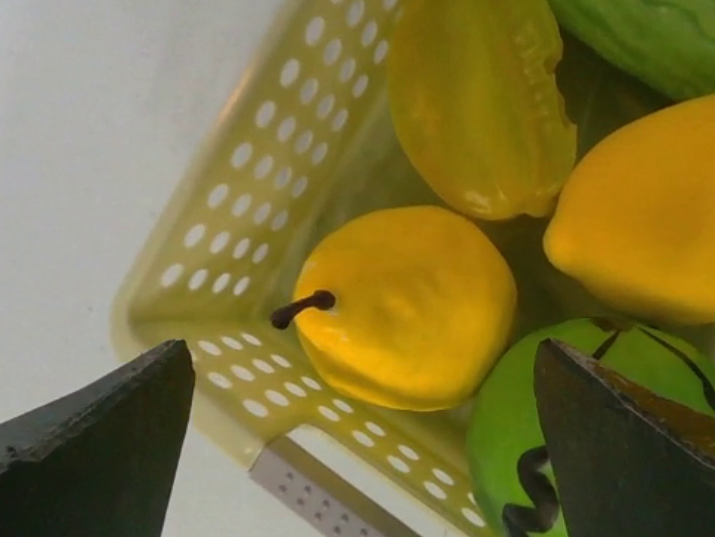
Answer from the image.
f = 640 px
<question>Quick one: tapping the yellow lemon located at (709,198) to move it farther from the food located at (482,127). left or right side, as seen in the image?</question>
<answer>left</answer>
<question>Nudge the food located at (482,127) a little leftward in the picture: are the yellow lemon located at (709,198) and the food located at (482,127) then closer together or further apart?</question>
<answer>further apart</answer>
